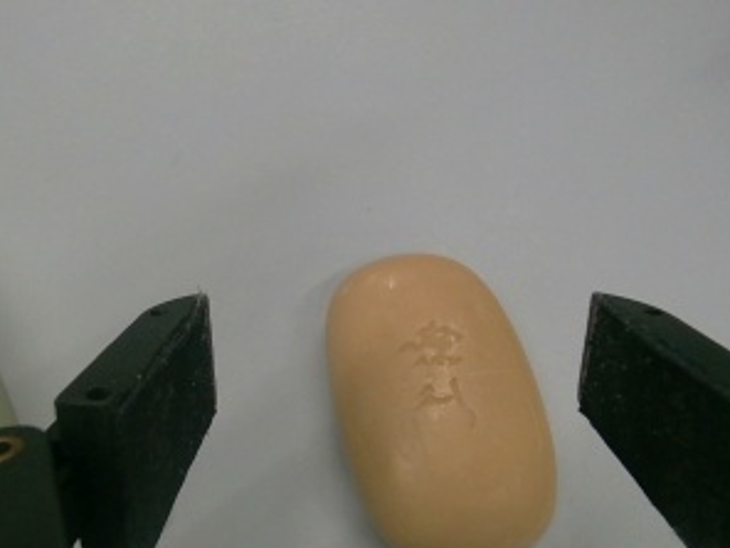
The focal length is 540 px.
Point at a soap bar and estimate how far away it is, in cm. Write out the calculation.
Position in the image: (435, 391)
Endpoints: (343, 434), (535, 386)
Span in the image = √((535 − 343)² + (434 − 386)²) = 198 px
Actual span ≈ 5.4 cm
Distance from the camera = focal length × actual span / span in the image = 540 × 5.4 / 198 = 14.7 cm
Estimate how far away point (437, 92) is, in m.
0.240
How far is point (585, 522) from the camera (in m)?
0.151
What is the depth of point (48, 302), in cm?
18.1
